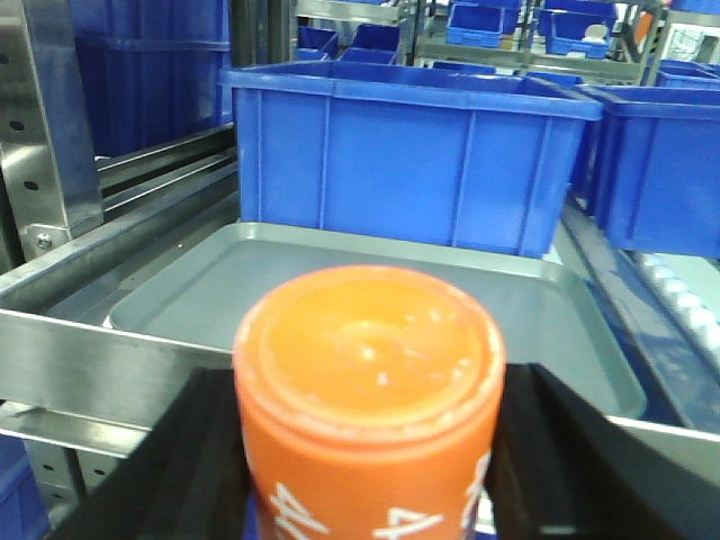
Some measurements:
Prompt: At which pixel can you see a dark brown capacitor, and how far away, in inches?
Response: Not in this picture

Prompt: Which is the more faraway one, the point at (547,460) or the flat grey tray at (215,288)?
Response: The flat grey tray at (215,288)

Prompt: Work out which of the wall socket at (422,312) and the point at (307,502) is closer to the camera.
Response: Wall socket not visible

